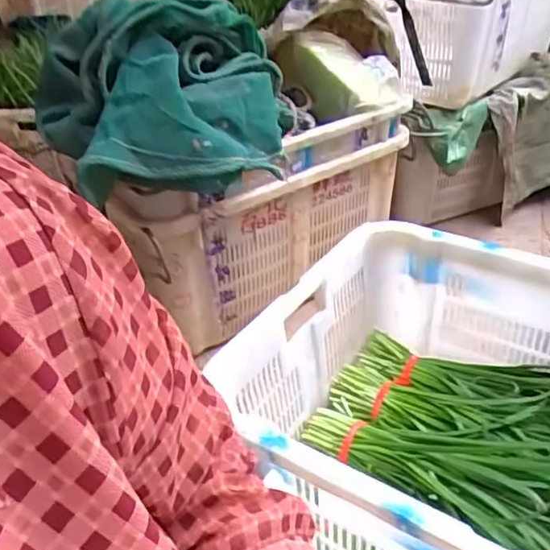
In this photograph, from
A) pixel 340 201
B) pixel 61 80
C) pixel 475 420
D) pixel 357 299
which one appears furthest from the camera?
pixel 340 201

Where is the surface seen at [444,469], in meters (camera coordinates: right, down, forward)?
(0.213, 0.245, 0.738)

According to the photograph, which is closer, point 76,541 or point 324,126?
point 76,541

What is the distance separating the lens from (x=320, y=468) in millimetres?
549

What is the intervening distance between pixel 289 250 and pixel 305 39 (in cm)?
50.9

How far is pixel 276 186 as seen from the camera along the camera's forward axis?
115.4 cm

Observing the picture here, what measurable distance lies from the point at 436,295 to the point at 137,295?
2.415 feet

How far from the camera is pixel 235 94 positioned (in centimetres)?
104.7

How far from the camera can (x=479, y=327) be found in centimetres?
92.5

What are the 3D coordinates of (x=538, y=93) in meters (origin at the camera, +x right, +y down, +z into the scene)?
(0.710, -0.491, 1.566)

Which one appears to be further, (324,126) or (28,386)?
(324,126)

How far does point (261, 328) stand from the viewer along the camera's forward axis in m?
0.754

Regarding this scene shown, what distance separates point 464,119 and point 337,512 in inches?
44.66

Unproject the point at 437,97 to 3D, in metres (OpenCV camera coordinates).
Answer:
(0.401, -0.436, 1.435)

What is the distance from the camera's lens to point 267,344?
29.96 inches

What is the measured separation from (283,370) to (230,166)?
335mm

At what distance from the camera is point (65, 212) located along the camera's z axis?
0.257m

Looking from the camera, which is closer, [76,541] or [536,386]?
[76,541]

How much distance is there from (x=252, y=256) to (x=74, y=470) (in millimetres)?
1018

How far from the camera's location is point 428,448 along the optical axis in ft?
2.500

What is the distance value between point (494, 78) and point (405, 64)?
255 mm

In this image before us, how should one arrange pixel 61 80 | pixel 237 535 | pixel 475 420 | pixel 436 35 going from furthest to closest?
pixel 436 35 → pixel 61 80 → pixel 475 420 → pixel 237 535

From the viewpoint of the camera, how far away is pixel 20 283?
22.0 centimetres
